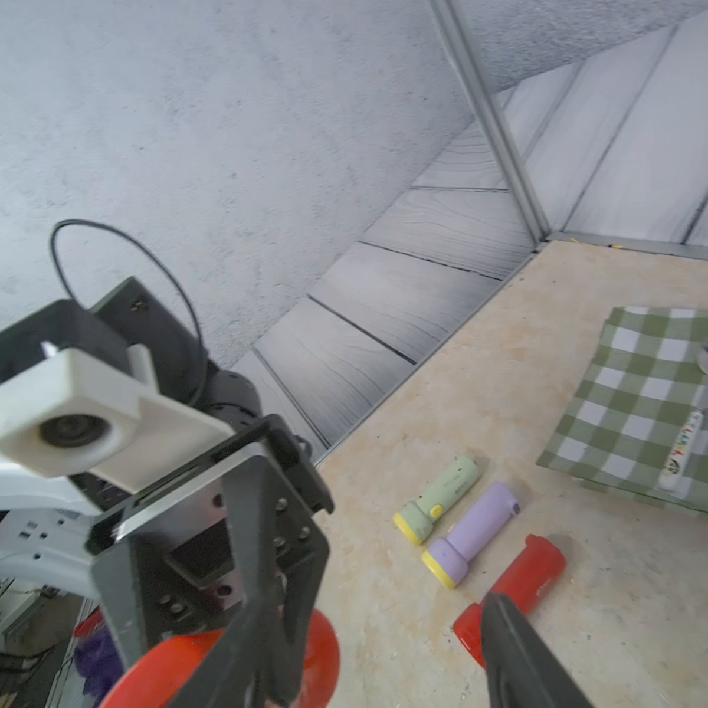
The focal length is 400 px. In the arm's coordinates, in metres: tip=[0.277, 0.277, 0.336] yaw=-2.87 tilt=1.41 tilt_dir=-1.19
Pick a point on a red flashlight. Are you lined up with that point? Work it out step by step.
Red flashlight: pixel (525, 581)
Where the gripper would land if lowered vertically: below the picture
Error right in the picture ≈ -0.035 m
Error up in the picture ≈ 0.138 m
Picture right, in the arm's axes = (cos(yaw), sin(yaw)) = (cos(-2.87), sin(-2.87)) = (-0.963, -0.268)
Picture up, in the arm's axes = (-sin(yaw), cos(yaw)) = (0.268, -0.963)
Move = error right × picture right + error up × picture up = -0.035 × (-0.963, -0.268) + 0.138 × (0.268, -0.963) = (0.071, -0.124) m
Target = tip + move = (0.277, 0.277) + (0.071, -0.124) = (0.348, 0.153) m
Length of the move = √(0.071² + (-0.124)²) = 0.143 m
Lined up (within 0.02 m)? 0.143 ≥ 0.02, so no
